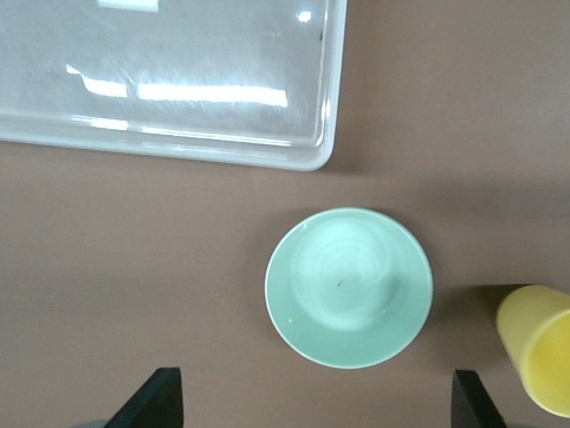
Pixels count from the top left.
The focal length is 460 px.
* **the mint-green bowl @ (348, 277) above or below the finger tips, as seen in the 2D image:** above
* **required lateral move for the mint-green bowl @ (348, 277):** right
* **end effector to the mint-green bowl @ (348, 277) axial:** 21 cm
